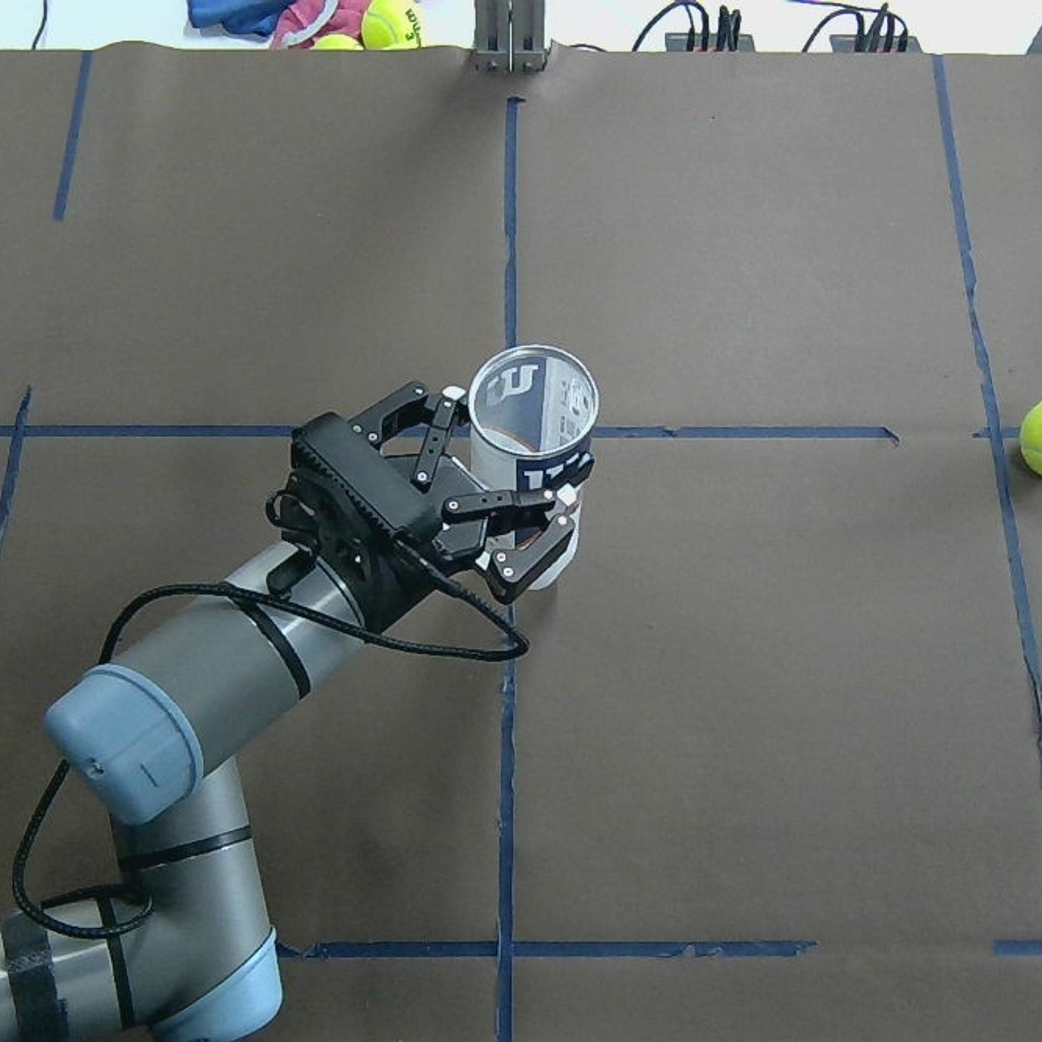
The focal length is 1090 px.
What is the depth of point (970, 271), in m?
0.954
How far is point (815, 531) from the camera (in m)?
0.867
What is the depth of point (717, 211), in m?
0.976
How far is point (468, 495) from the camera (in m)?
0.626
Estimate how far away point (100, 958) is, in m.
0.576
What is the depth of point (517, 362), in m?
0.672
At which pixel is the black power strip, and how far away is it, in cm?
(681, 28), 114.9 cm
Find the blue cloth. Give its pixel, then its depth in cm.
(258, 17), 117.3 cm
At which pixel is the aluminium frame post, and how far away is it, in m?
(509, 35), 0.991 m
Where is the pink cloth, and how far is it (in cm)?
(294, 19), 116.6 cm
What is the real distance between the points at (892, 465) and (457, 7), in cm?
72.0
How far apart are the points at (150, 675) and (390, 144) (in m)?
0.642
